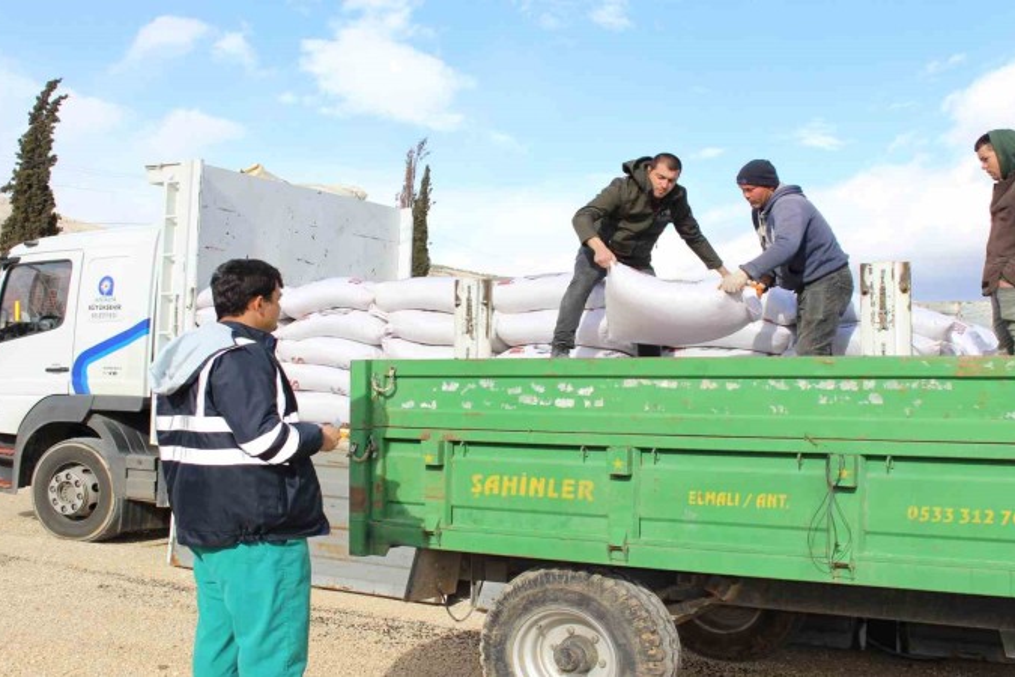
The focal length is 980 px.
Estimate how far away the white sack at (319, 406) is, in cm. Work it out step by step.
Endpoints: (297, 404), (349, 412)
Real size ≈ 32.8 cm
Apparent size = √((349 - 297)² + (412 - 404)²) = 53 px
Depth = focal length · real size / apparent size = 980 · 32.8 / 53 = 606.5 cm
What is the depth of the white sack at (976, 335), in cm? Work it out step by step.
Endpoints: (947, 340), (997, 340)
Real size ≈ 23.1 cm
Apparent size = 997 - 947 = 50 px
Depth = focal length · real size / apparent size = 980 · 23.1 / 50 = 452.8 cm
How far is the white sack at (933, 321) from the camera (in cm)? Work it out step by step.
Endpoints: (912, 308), (954, 322)
Real size ≈ 20.1 cm
Apparent size = √((954 - 912)² + (322 - 308)²) = 44 px
Depth = focal length · real size / apparent size = 980 · 20.1 / 44 = 447.7 cm
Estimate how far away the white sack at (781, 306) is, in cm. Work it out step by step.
Endpoints: (779, 287), (779, 325)
Real size ≈ 17.2 cm
Apparent size = 325 - 287 = 38 px
Depth = focal length · real size / apparent size = 980 · 17.2 / 38 = 443.6 cm
